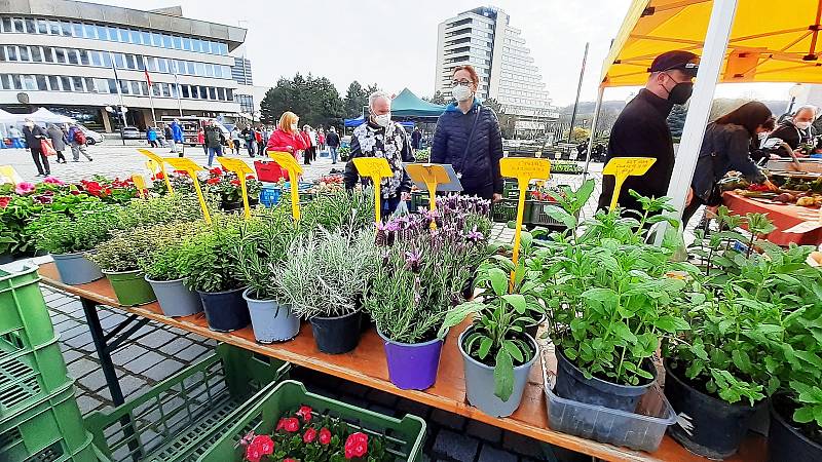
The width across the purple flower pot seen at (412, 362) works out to 12.5 centimetres.
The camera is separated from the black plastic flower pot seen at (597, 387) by 84.1 centimetres.
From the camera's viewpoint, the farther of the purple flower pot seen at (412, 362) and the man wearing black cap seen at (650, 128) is the man wearing black cap.
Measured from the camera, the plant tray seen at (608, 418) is 86.8 centimetres away.
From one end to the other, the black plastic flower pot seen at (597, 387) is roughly 17.7 centimetres.
